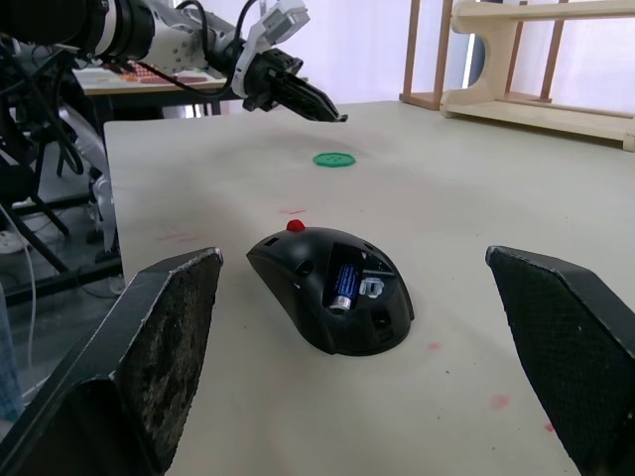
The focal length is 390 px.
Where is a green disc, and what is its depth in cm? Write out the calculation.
Location: (331, 159)
Opposite edges: (314, 160), (354, 160)
Size in pixels = 354 - 314 = 40 px
Physical size: about 4.6 cm
Distance from the camera = focal length * physical size / size in pixels = 390 * 4.6 / 40 = 44.8 cm
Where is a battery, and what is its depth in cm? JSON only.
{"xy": [347, 285], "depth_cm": 19.1}
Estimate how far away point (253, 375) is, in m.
0.167
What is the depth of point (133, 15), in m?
0.363
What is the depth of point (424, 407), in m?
0.151
